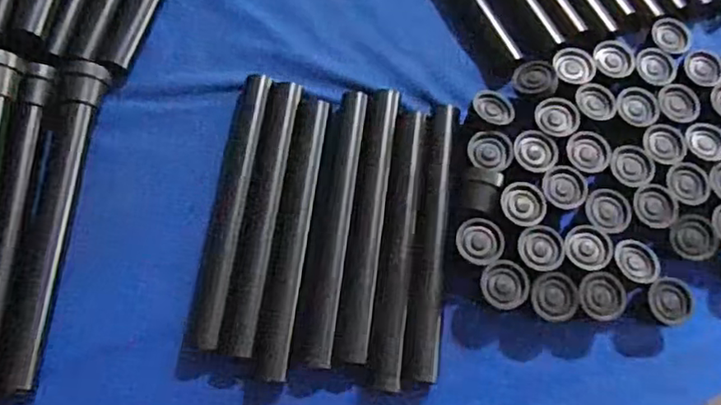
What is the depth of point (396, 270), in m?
0.46
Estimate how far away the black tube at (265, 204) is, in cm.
46.1
